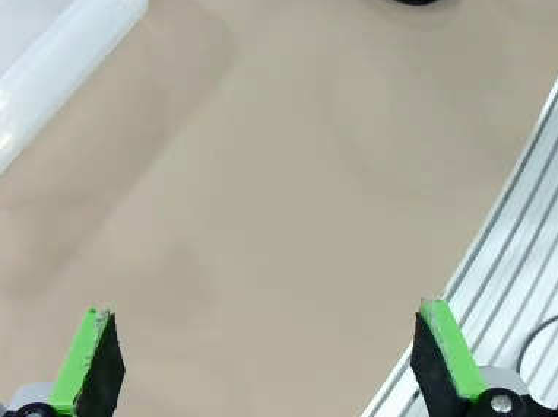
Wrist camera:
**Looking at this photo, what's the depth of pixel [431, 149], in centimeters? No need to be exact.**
Depth: 48 centimeters.

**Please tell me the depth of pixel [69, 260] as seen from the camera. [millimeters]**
It's about 437 millimeters away.

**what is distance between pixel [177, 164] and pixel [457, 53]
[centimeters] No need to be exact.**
Approximately 31 centimeters.

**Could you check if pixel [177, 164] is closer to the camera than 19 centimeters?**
no

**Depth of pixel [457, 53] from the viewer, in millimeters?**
Around 513 millimeters.

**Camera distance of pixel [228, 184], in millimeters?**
It's about 463 millimeters away.

